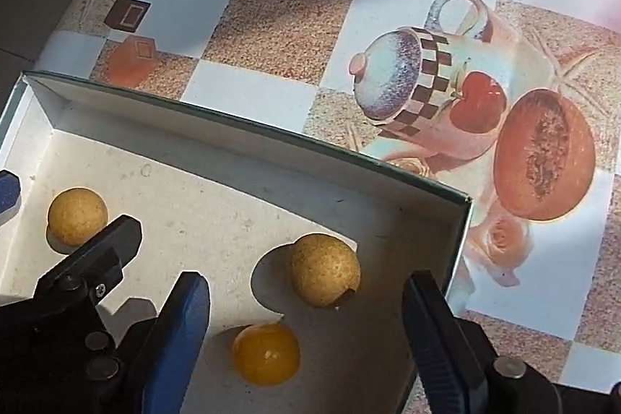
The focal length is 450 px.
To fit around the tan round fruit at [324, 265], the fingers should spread 2.3 centimeters.
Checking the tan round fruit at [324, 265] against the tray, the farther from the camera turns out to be the tray.
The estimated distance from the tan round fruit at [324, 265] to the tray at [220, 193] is 6.0 centimeters.
